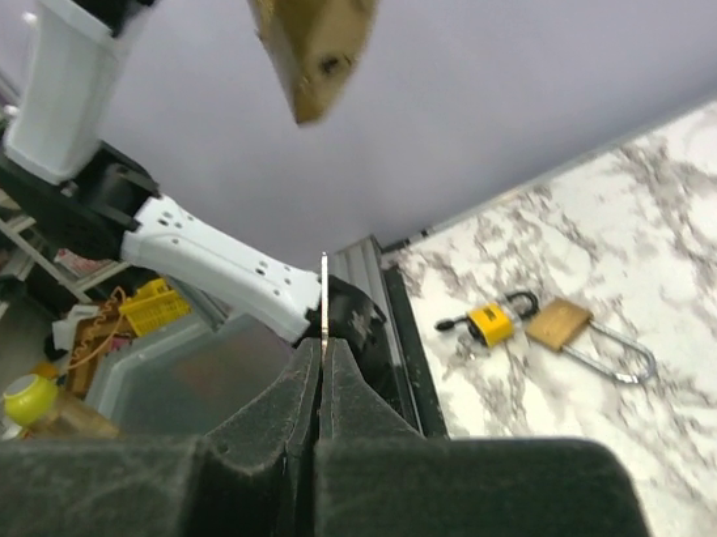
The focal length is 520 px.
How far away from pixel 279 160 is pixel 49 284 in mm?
2267

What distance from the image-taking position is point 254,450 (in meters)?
0.072

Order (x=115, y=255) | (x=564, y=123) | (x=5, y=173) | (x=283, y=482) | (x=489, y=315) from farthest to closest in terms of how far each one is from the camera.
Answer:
(x=564, y=123), (x=489, y=315), (x=115, y=255), (x=5, y=173), (x=283, y=482)

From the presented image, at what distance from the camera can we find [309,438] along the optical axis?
0.079 meters

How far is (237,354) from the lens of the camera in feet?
2.587

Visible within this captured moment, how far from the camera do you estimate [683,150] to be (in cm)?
65.7

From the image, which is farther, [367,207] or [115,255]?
[367,207]

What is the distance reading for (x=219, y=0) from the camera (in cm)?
61.3

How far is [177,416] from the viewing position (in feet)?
2.458

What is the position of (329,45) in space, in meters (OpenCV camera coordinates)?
(-0.007, -0.052, 0.119)

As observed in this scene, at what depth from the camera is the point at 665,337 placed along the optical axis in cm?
49.1

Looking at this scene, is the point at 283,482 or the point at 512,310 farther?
the point at 512,310

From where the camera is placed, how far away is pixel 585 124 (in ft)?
2.497

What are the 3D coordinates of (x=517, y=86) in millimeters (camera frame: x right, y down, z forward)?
(219, -251, 717)

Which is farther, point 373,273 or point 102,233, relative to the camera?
point 373,273

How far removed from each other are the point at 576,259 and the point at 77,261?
230.6 cm

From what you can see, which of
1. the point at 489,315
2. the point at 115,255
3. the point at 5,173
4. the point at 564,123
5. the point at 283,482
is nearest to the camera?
the point at 283,482

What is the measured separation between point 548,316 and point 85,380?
1.978 meters

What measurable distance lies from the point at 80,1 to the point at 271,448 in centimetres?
36.3

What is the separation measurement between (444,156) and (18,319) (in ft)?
8.584

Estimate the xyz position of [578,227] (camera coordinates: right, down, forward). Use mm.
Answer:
(275, -50, 645)

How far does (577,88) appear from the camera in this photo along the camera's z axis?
0.727 metres

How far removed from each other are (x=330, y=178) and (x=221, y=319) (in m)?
0.307
